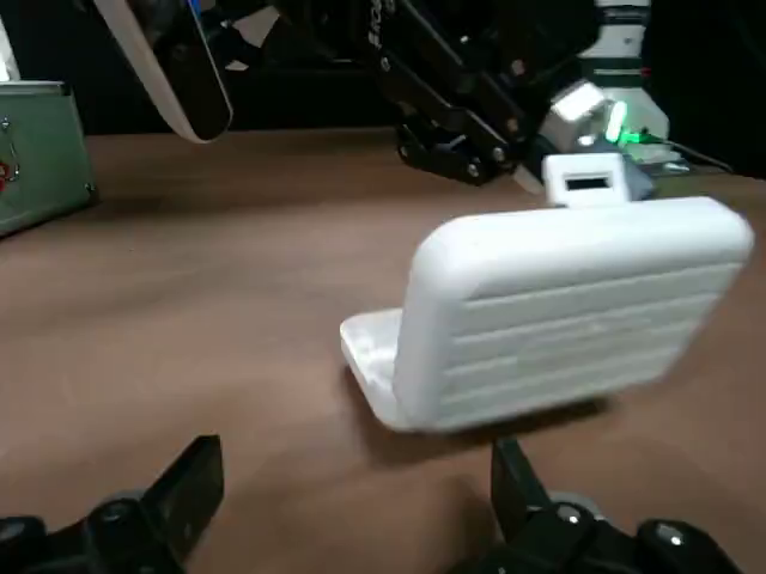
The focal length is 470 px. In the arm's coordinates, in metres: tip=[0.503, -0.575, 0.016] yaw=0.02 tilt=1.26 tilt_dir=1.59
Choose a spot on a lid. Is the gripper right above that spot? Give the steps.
Lid: pixel (573, 311)
Spot straight below the gripper: (362, 475)
Error right in the picture ≈ 0.063 m
Error up in the picture ≈ -0.002 m
Picture right, in the arm's axes = (cos(yaw), sin(yaw)) = (cos(0.02), sin(0.02)) = (1.000, 0.020)
Picture up, in the arm's axes = (-sin(yaw), cos(yaw)) = (-0.020, 1.000)
Move = error right × picture right + error up × picture up = 0.063 × (1.000, 0.020) + (-0.002) × (-0.020, 1.000) = (0.063, -0.001) m
Goal = tip + move = (0.503, -0.575) + (0.063, -0.001) = (0.566, -0.576) m
Distance to move = √(0.063² + (-0.001)²) = 0.063 m
Lined up (within 0.02 m)? 0.063 ≥ 0.02, so no
